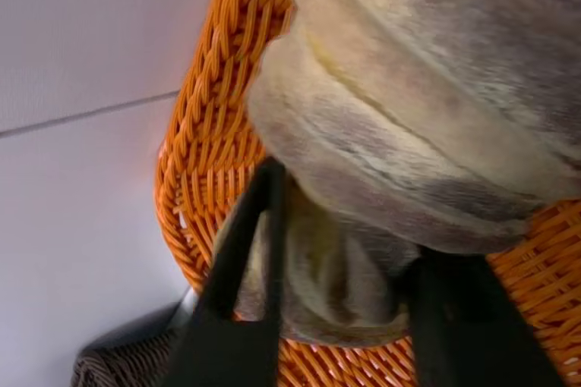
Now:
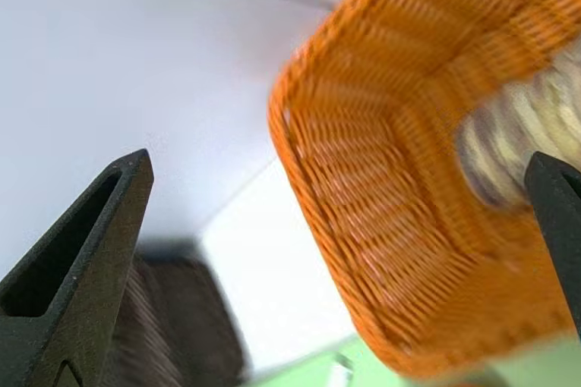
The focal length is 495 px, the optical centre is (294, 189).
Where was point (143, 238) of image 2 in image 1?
[112, 328]
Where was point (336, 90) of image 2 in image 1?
[232, 176]
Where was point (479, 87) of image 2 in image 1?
hidden
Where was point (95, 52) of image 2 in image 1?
out of view
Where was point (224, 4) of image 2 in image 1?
[8, 156]
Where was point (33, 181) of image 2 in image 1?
out of view
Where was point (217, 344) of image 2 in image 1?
out of view
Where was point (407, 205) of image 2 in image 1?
hidden
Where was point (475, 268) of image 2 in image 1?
hidden
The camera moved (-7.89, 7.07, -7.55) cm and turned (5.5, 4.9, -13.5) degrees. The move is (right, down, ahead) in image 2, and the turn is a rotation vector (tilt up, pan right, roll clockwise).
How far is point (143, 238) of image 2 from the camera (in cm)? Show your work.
In image 1: (112, 328)
Lens distortion: small
With the camera's turn undone = (112, 328) rotated by (-5.5, -4.9, 13.5) degrees = (21, 332)
Parallax in x = 21 - 143 = -122 px
Pixels from centre = 21 - 294 = -273 px
Depth = (focal length * move right - pixels from centre * move ahead) / parallax = (495 * (-7.89) - (-273) * (-7.55)) / (-122) = (-3905.55 - 2061.15) / (-122) = -5966.7 / (-122) = 48.9 cm
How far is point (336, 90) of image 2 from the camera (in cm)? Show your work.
In image 1: (232, 176)
Lens distortion: small
With the camera's turn undone = (232, 176) rotated by (-5.5, -4.9, 13.5) degrees = (188, 204)
Parallax in x = 188 - 336 = -148 px
Pixels from centre = 188 - 294 = -106 px
Depth = (focal length * move right - pixels from centre * move ahead) / parallax = (495 * (-7.89) - (-106) * (-7.55)) / (-148) = (-3905.55 - 800.3) / (-148) = -4705.85 / (-148) = 31.8 cm
